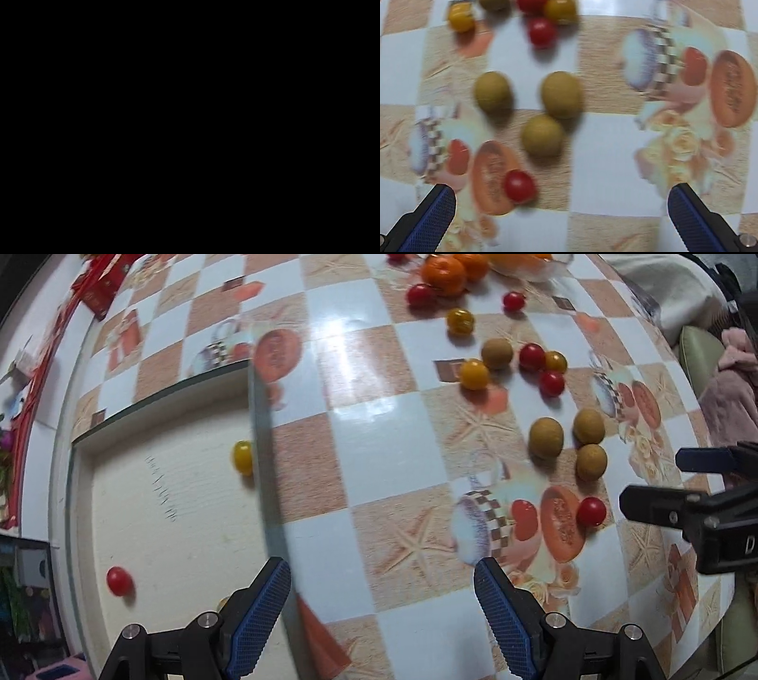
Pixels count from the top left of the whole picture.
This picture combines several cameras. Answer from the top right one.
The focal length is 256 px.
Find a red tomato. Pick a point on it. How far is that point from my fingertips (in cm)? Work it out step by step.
Where the fingertips would meet: at (563, 184), depth ≈ 12.9 cm
Red tomato: at (520, 186), depth ≈ 15.0 cm
Ahead = object depth − fingertip depth = 15.0 − 12.9 = 2.1 cm
Right of the fingertips ≈ -2.6 cm
Down from the fingertips ≈ 0.7 cm
Straight-line distance = √(ahead² + right² + down²) = √(2.1² + (-2.6)² + 0.7²) = 3.4 cm
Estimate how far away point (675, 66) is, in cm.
15.5
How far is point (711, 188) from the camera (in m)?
0.146
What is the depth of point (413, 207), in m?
0.181
